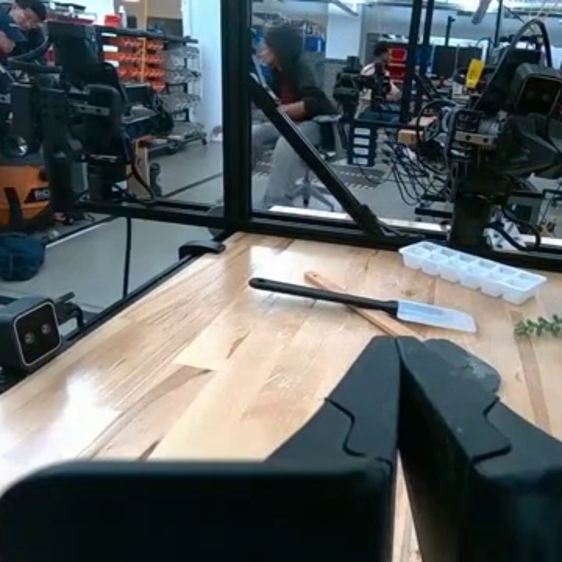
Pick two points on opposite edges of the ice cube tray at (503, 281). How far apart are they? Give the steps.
True size ≈ 18.7 cm
Opposite edges: (400, 251), (536, 292)
Size in pixels = √((536 − 400)² + (292 − 251)²) = 142 px
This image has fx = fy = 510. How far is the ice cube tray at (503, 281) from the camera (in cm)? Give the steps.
Distance = focal length × true size ÷ size in pixels = 510 × 18.7 ÷ 142 = 67.2 cm
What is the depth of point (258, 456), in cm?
34.5
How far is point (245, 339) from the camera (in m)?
0.491
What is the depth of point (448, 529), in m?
0.069
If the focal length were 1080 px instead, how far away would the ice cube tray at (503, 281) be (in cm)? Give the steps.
Distance = focal length × true size ÷ size in pixels = 1080 × 18.7 ÷ 142 = 142.2 cm
